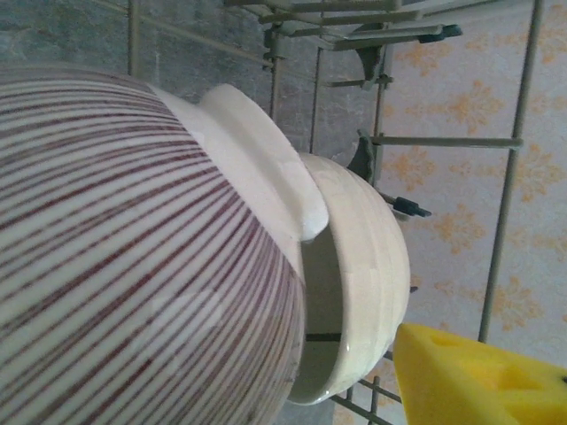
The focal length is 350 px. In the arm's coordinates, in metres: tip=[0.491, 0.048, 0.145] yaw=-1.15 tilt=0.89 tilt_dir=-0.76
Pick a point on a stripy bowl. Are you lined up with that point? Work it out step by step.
Stripy bowl: pixel (158, 212)
Where the gripper would land if it went straight down: (97, 251)
Gap right in the picture ≈ -0.036 m, after correcting for the viewing angle (in raw pixels, the point is right of the landing spot)
Gap up in the picture ≈ 0.039 m
Picture right, in the arm's axes = (cos(yaw), sin(yaw)) = (cos(-1.15), sin(-1.15)) = (0.408, -0.913)
Picture up, in the arm's axes = (-sin(yaw), cos(yaw)) = (0.913, 0.408)
Move = gap right × picture right + gap up × picture up = -0.036 × (0.408, -0.913) + 0.039 × (0.913, 0.408) = (0.021, 0.049) m
Target = tip + move = (0.491, 0.048) + (0.021, 0.049) = (0.512, 0.097) m
Distance to move = √(0.021² + 0.049²) = 0.053 m
Lined up (within 0.02 m)? 0.053 ≥ 0.02, so no
